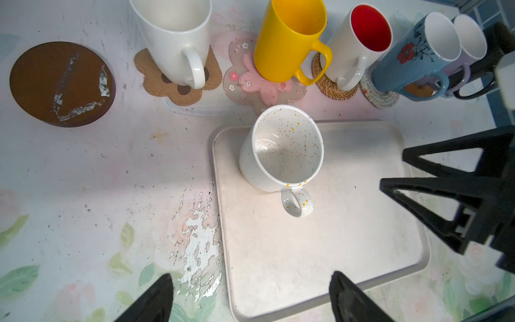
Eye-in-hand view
I need to know which of the large cream rectangular tray at column 348, row 222 and the cream-white speckled ceramic mug at column 281, row 150 is closer to the gripper fingertips. Answer: The cream-white speckled ceramic mug
I need to know which of the yellow glazed mug at column 287, row 41 and the brown round disc coaster at column 62, row 83 is closer to the gripper fingertips. Answer: The yellow glazed mug
